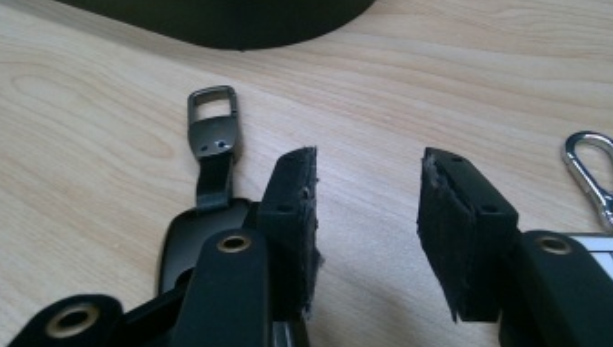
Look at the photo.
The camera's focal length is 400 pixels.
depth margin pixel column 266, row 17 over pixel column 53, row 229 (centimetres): 3
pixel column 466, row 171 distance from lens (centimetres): 8
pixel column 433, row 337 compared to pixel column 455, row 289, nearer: pixel column 455, row 289
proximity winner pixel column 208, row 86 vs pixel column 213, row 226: pixel column 213, row 226
